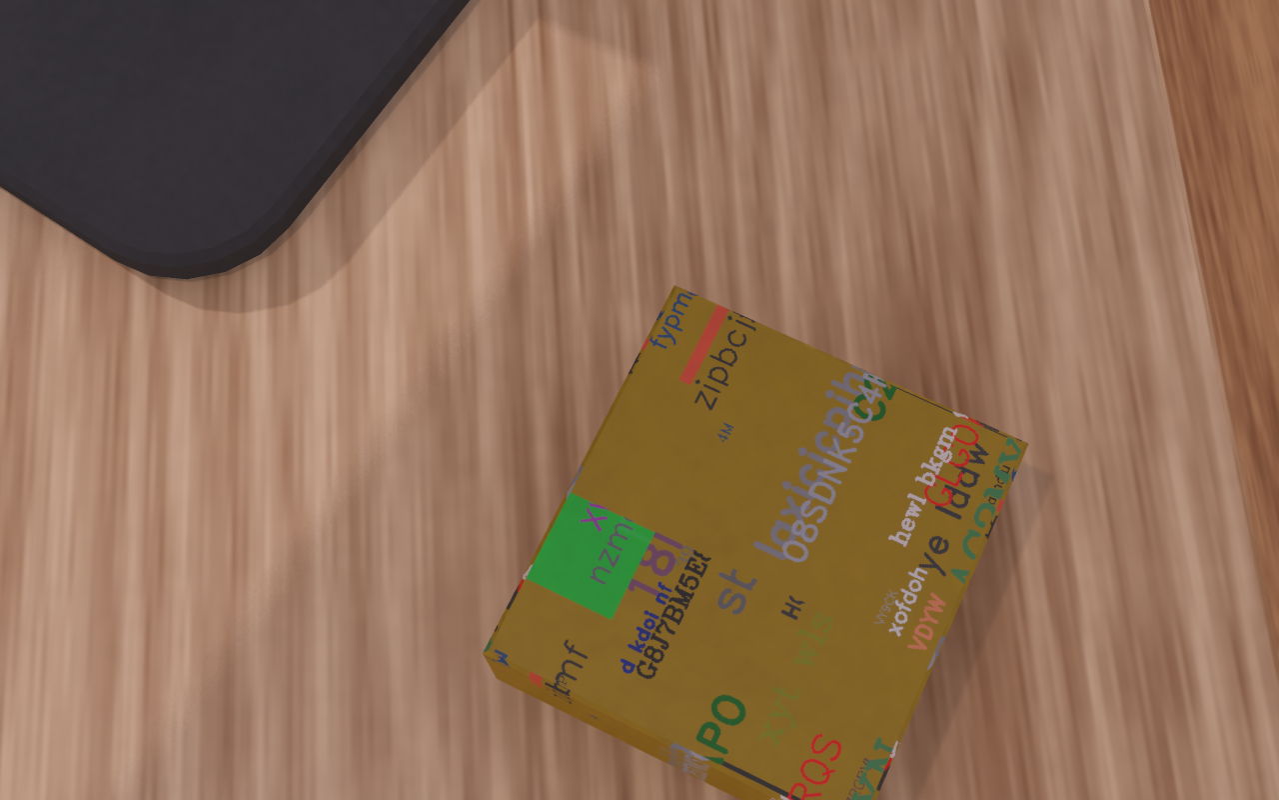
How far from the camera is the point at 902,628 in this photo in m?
0.278

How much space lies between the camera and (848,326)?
327 mm

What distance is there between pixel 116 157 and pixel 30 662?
0.103 metres

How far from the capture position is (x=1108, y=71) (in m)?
0.346

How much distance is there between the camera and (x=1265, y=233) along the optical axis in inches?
39.90

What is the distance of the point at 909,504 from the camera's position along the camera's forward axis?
28.5 cm

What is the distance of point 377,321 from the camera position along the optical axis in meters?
0.328

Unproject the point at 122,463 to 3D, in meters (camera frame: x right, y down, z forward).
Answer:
(-0.103, 0.013, 0.318)

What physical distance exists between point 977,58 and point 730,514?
0.127 m

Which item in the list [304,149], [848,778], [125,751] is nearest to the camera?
[848,778]

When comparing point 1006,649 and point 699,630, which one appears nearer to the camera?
point 699,630

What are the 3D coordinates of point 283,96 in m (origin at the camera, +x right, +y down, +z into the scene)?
(-0.074, -0.063, 0.334)

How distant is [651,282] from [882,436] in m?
0.066

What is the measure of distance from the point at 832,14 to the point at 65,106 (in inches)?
6.46

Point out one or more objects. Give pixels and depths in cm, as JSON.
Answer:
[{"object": "box", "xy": [755, 560], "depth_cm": 28.2}]

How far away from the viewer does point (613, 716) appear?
10.77 inches

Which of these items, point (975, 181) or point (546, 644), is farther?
point (975, 181)

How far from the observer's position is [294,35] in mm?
338
